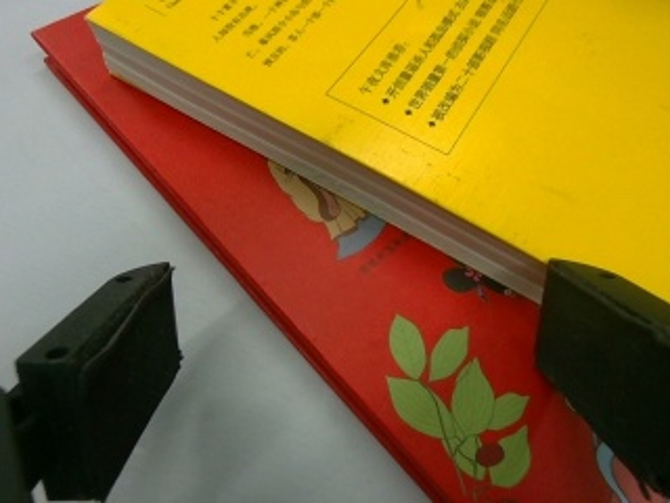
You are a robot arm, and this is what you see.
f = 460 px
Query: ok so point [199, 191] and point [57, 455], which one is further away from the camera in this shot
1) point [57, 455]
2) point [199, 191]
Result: 2
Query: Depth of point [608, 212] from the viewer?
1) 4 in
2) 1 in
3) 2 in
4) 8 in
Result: 1
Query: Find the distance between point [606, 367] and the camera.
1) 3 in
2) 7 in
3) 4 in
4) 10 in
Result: 1
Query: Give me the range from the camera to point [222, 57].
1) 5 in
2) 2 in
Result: 1
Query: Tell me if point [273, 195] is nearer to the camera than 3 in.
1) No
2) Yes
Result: 1
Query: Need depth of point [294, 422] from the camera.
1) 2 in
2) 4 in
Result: 2
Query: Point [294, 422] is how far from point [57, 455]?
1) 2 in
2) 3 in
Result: 1
